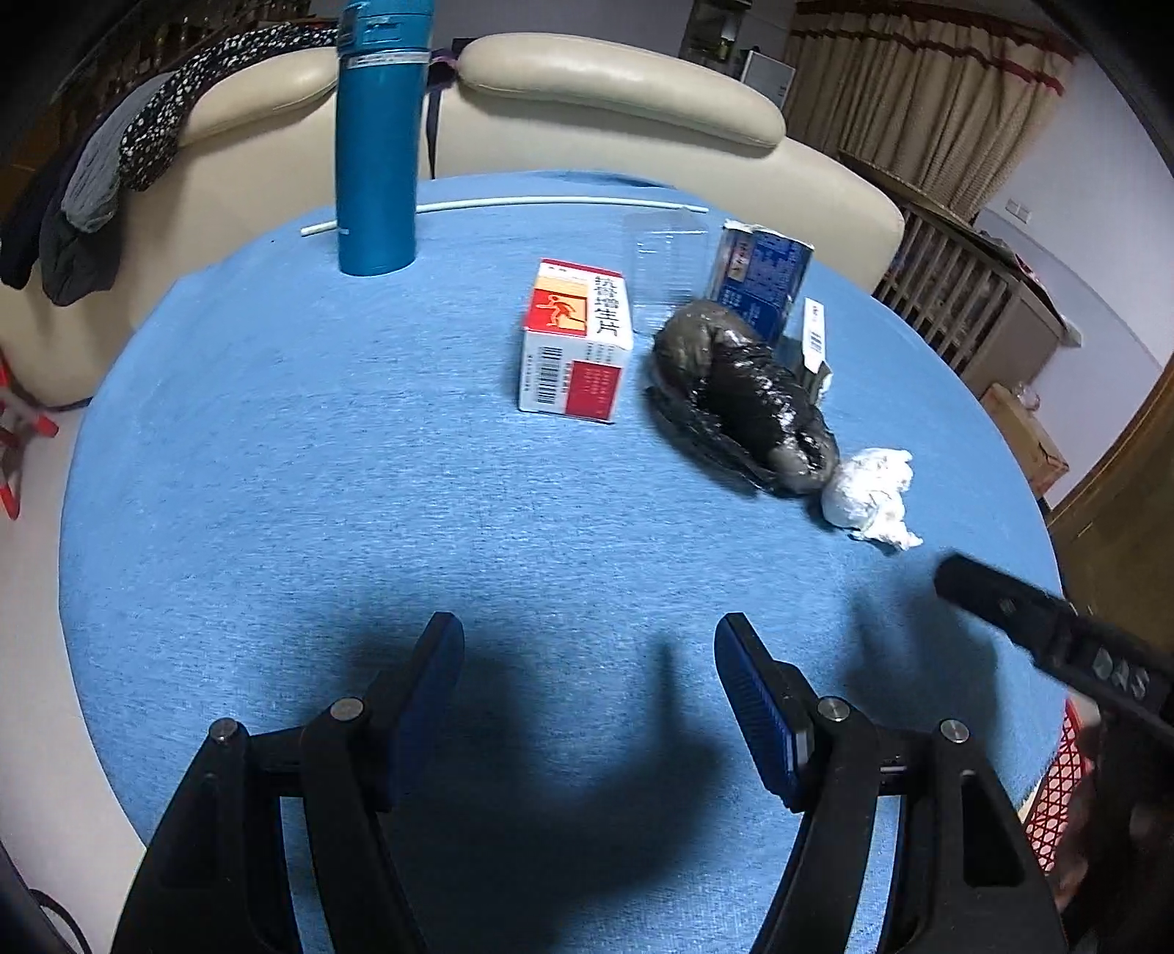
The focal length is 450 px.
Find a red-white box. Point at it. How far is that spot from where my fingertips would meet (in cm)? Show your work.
Where the fingertips would meet: at (584, 620), depth ≈ 13.1 cm
Red-white box: at (577, 329), depth ≈ 18.1 cm
Forward = object depth - fingertip depth = 18.1 - 13.1 = 5.0 cm
Right of the fingertips ≈ -0.3 cm
Down from the fingertips ≈ -10.8 cm
Straight-line distance = sqrt(forward^2 + right^2 + down^2) = sqrt(5.0^2 + (-0.3)^2 + (-10.8)^2) = 11.9 cm
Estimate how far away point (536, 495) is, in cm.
18.5
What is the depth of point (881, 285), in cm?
174.4
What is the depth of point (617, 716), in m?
0.136
